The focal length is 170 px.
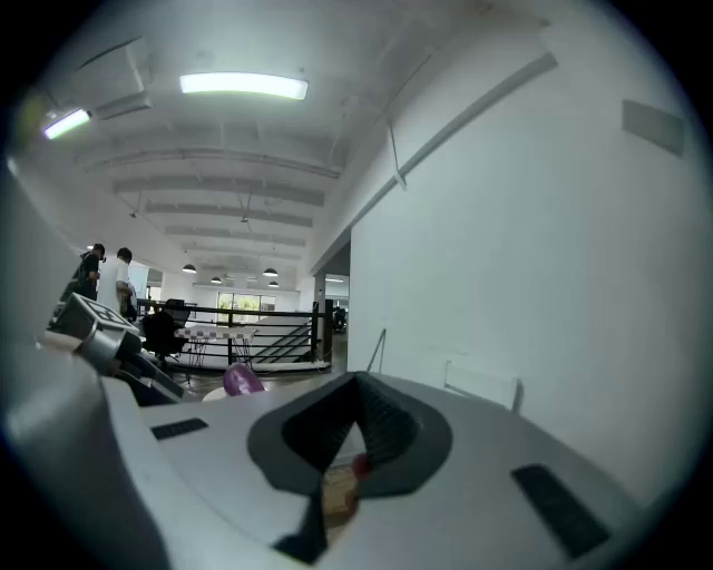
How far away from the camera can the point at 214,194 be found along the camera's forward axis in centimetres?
319.1

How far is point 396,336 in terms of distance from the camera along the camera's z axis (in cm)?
110.9

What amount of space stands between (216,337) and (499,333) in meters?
2.541

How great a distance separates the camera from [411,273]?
1.035 m

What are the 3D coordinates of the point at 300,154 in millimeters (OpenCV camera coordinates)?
(-891, -2065, 2173)

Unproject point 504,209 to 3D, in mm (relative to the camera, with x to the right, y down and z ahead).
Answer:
(604, -313, 529)

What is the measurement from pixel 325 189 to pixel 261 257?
4227 mm

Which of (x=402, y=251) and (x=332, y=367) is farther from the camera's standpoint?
(x=332, y=367)

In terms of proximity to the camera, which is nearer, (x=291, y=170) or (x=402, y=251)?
(x=402, y=251)

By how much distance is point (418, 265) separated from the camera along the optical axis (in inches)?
38.89

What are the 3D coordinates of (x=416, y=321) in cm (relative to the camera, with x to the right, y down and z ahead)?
(35.0, 21.0, 96.1)

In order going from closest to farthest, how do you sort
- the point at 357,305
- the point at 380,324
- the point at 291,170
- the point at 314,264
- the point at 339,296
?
the point at 380,324, the point at 357,305, the point at 291,170, the point at 314,264, the point at 339,296

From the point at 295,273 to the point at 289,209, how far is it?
2853 mm

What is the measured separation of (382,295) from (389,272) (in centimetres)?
19.4

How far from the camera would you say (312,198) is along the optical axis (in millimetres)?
3672

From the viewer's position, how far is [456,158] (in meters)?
0.732

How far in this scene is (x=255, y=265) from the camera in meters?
6.144

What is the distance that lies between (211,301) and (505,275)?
8.602m

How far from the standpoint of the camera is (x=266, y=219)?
14.449 ft

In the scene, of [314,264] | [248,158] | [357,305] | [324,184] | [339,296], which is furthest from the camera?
[339,296]

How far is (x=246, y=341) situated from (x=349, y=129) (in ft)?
11.357

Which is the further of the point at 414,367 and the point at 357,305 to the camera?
the point at 357,305

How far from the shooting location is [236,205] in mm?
3837
